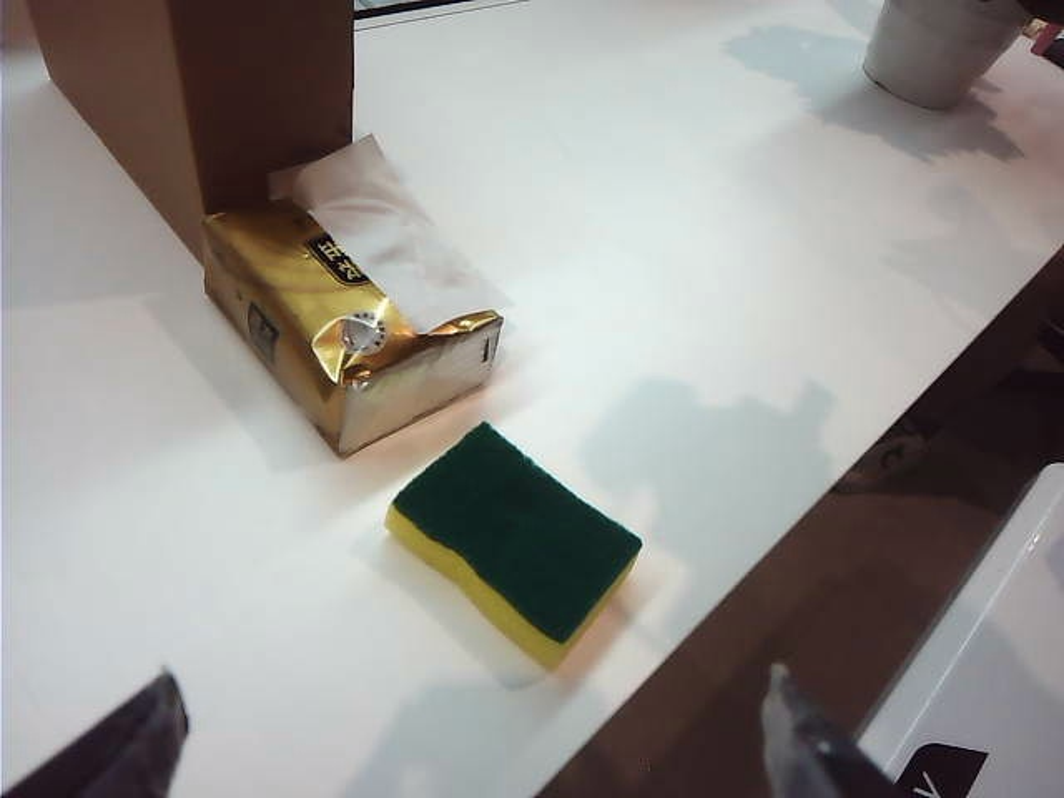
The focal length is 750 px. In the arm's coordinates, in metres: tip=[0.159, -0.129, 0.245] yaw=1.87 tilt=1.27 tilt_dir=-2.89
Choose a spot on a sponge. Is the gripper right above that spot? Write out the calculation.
Sponge: at (517, 539)
Where the gripper would land: below the image
Offset right in the image: about 0.028 m
Offset up in the image: about 0.156 m
Image right, in the arm's axes = (cos(yaw), sin(yaw)) = (cos(1.87), sin(1.87)) = (-0.295, 0.956)
Image up, in the arm's axes = (-sin(yaw), cos(yaw)) = (-0.956, -0.295)
Move = offset right * image right + offset up * image up = 0.028 * (-0.295, 0.956) + 0.156 * (-0.956, -0.295) = (-0.157, -0.019) m
New position = tip + move = (0.159, -0.129) + (-0.157, -0.019) = (0.002, -0.148) m
Distance to move = sqrt((-0.157)^2 + (-0.019)^2) = 0.158 m
Lined up (within 0.02 m)? 0.158 >= 0.02, so no
